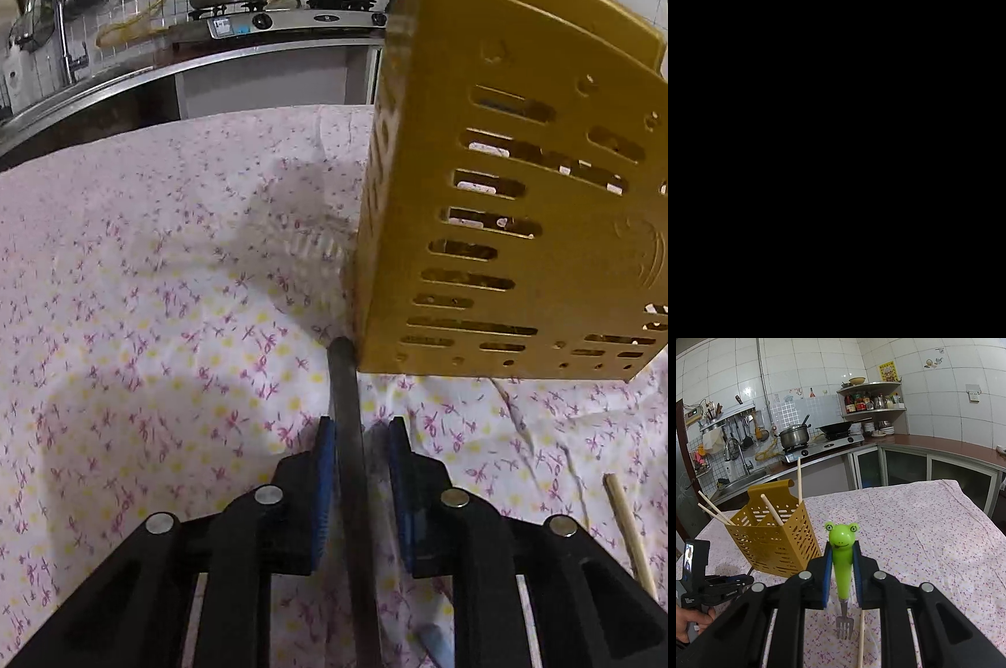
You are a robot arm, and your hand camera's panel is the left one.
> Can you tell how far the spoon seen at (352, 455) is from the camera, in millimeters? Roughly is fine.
116 millimeters
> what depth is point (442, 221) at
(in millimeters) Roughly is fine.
82 millimeters
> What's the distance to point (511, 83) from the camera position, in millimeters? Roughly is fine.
51 millimeters
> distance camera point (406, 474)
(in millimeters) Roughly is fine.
84 millimeters
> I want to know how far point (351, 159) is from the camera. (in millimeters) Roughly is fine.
232 millimeters
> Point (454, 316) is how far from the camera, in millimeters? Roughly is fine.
109 millimeters
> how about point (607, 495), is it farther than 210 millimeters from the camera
no
